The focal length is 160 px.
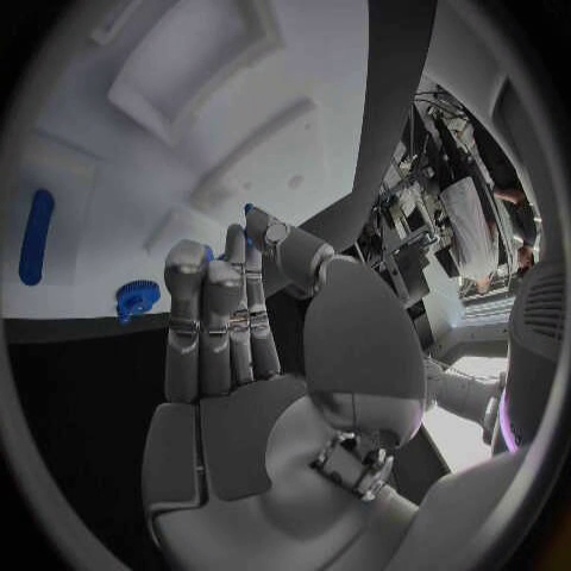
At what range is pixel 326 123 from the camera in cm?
10.2

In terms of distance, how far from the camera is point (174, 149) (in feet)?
0.234

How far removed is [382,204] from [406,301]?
64.2 cm

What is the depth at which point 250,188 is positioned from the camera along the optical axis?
13.0 cm

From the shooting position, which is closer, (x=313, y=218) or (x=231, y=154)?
(x=231, y=154)

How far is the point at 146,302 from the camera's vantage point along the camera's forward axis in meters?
0.165

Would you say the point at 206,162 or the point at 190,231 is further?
the point at 190,231

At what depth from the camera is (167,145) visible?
0.067 m

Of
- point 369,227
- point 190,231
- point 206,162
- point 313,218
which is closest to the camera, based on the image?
point 206,162

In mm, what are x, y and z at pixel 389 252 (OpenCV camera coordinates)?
(824, -191, 1045)

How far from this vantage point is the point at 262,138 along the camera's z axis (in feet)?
0.307

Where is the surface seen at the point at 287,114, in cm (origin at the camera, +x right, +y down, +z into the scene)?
(0.4, -9.2, 8.6)

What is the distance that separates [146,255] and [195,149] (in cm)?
10.7

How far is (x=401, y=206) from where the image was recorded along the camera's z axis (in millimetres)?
1057

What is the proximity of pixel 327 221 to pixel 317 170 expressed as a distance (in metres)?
0.153

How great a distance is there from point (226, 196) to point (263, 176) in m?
0.035

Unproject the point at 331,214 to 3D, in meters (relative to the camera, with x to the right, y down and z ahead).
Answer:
(0.091, -0.101, 0.271)

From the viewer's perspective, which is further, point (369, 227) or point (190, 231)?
point (369, 227)

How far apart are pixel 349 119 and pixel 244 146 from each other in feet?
0.306

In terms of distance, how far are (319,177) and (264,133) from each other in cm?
9.0

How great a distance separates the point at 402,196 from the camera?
101.1 centimetres

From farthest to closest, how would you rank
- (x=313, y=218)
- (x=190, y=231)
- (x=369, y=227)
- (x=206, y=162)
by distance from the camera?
1. (x=369, y=227)
2. (x=313, y=218)
3. (x=190, y=231)
4. (x=206, y=162)

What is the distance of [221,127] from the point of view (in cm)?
7.7
